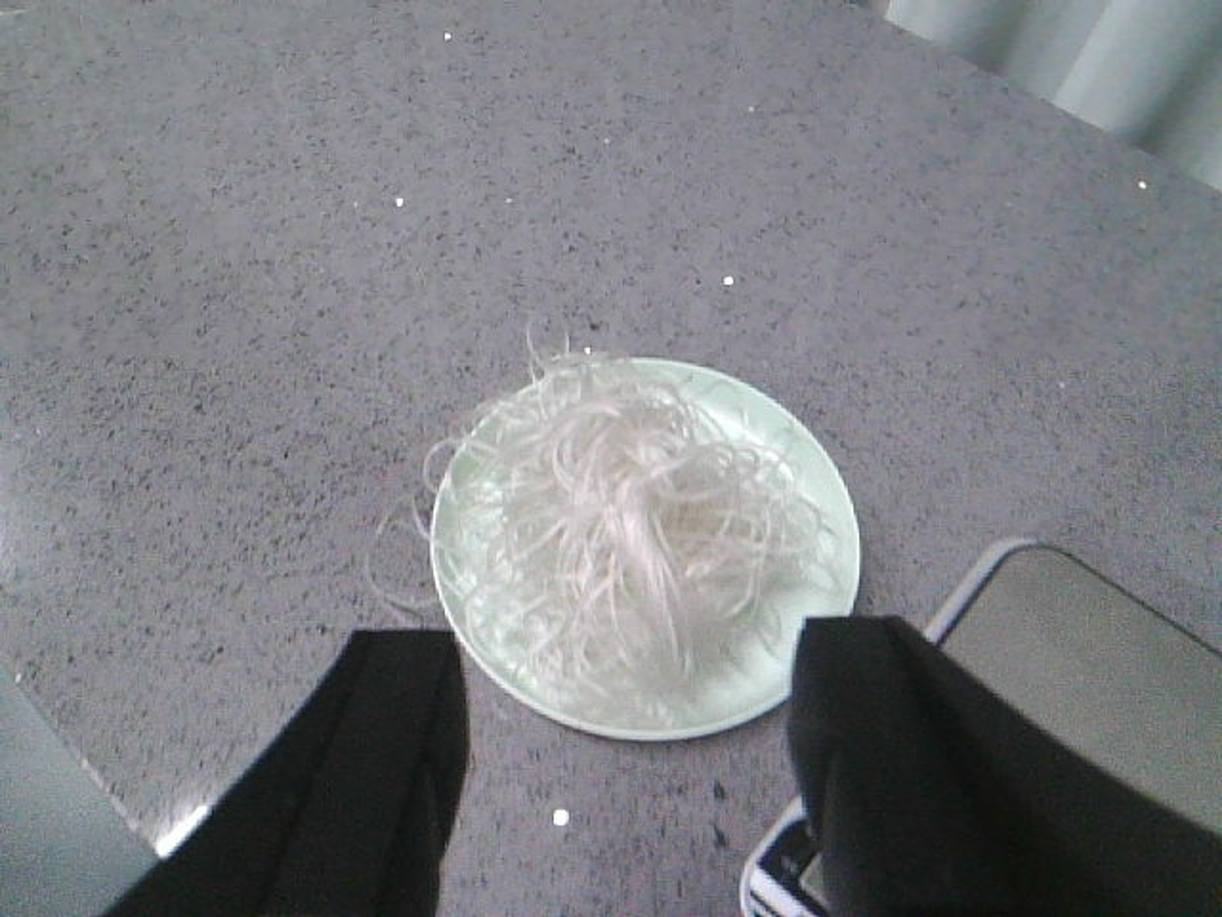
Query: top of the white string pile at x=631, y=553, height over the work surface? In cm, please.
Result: 8.9 centimetres.
